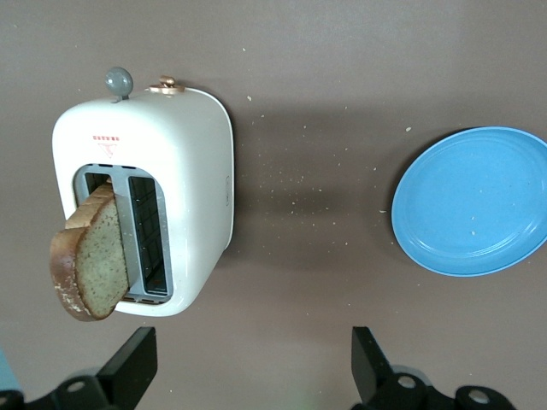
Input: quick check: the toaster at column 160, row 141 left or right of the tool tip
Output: Pretty sure it's left.
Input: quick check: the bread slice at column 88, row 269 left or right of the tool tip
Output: Pretty sure it's left.
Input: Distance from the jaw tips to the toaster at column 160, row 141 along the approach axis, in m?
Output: The toaster at column 160, row 141 is 0.119 m ahead.
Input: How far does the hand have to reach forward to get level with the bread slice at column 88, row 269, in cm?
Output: About 10.5 cm along the axis.
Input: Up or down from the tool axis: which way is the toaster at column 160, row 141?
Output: Shift up.
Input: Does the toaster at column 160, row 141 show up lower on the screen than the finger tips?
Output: No.
